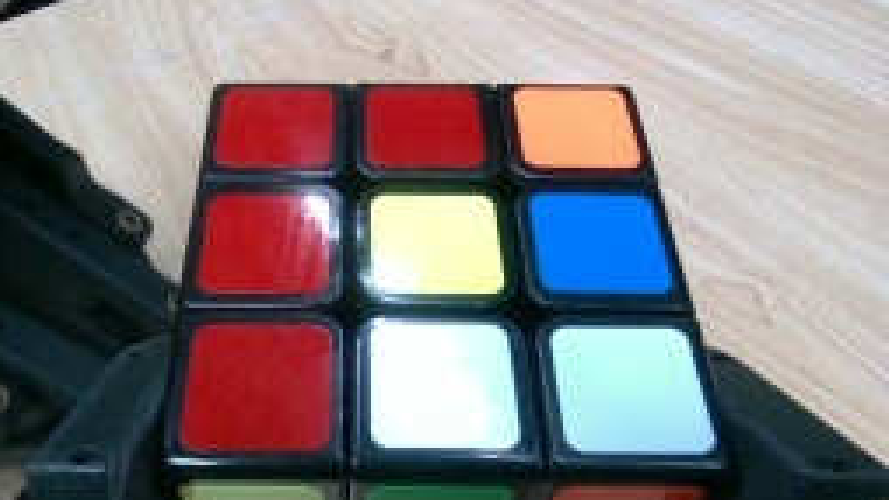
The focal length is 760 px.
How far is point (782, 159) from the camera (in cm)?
24.4
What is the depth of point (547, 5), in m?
0.32
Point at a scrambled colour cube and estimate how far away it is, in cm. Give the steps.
Position in the image: (442, 288)
Edge pixels: (176, 349), (701, 349)
Apparent size = 701 - 176 = 525 px
Actual size: about 5.2 cm
Distance = focal length * actual size / apparent size = 760 * 5.2 / 525 = 7.5 cm
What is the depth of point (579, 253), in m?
0.08
